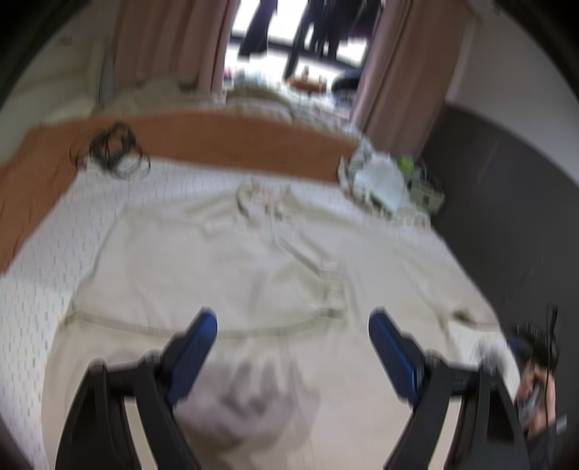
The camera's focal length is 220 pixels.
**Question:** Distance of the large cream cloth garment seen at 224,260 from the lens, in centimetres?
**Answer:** 36.0 centimetres, roughly.

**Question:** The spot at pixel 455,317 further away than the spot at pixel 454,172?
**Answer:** Nope.

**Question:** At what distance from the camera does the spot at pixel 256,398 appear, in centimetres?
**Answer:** The camera is 21.4 centimetres from the spot at pixel 256,398.

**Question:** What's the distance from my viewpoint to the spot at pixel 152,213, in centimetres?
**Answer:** Maybe 38.9 centimetres.

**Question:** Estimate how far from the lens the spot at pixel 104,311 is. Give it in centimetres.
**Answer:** Around 21.7 centimetres.

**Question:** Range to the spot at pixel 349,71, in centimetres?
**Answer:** It's 163.0 centimetres away.

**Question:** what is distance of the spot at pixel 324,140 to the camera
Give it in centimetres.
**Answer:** 71.9 centimetres, roughly.

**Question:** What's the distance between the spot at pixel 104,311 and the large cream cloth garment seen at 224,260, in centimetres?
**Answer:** Looks like 21.3 centimetres.

